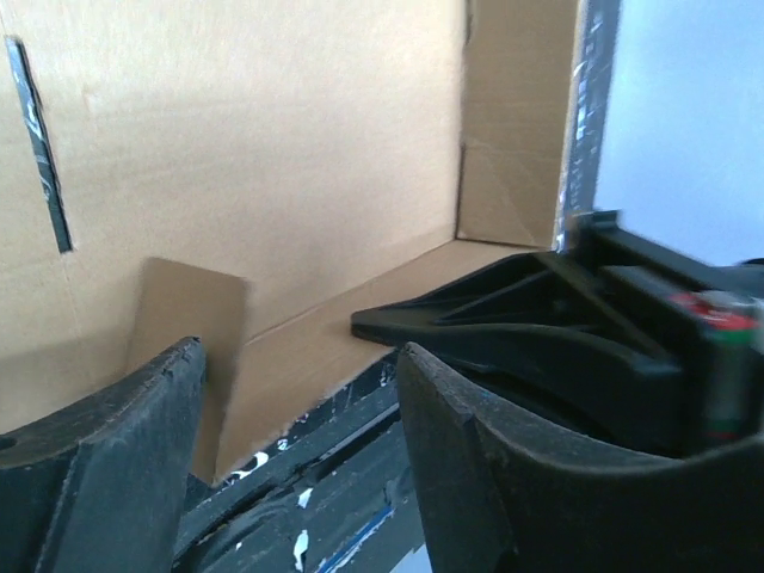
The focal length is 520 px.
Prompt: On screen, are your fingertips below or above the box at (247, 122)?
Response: below

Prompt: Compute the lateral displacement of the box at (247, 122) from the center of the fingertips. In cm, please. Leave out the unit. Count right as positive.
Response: -2.1

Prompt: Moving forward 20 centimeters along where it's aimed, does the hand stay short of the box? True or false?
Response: false

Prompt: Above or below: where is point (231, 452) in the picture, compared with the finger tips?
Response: below

